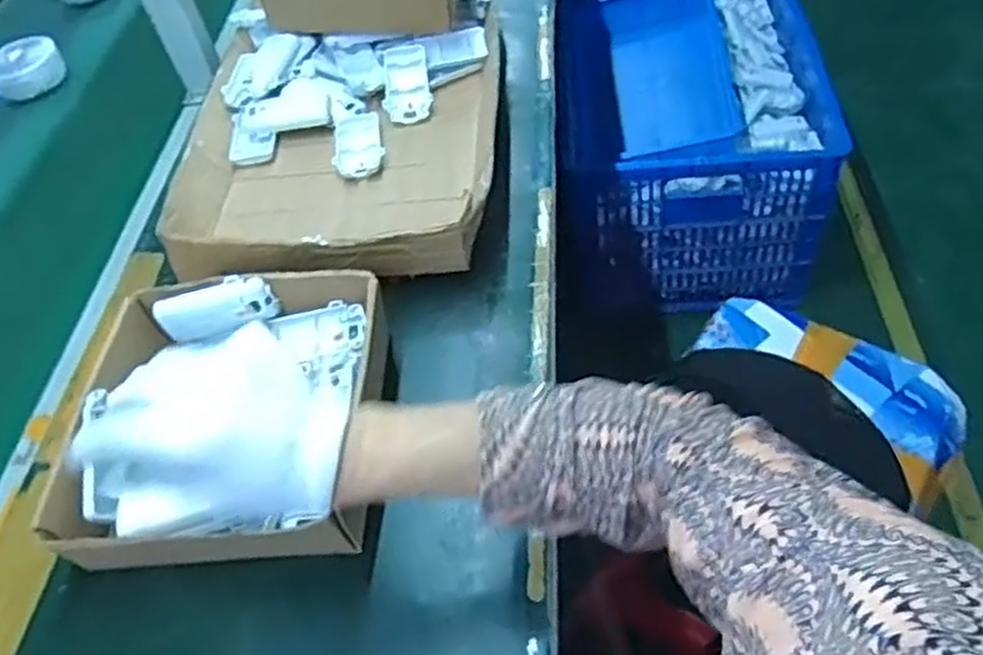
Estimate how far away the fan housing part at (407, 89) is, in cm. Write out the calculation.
Edge pixels: (407, 43), (407, 125)
Real size ~ 9.0 cm
Size in pixels = 125 - 43 = 82 px
Focal length ~ 760 px
Depth = focal length * real size / size in pixels = 760 * 9.0 / 82 = 83.4 cm
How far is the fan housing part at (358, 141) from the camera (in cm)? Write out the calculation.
Edge pixels: (357, 111), (357, 181)
Real size ~ 7.5 cm
Size in pixels = 181 - 111 = 70 px
Depth = focal length * real size / size in pixels = 760 * 7.5 / 70 = 81.4 cm
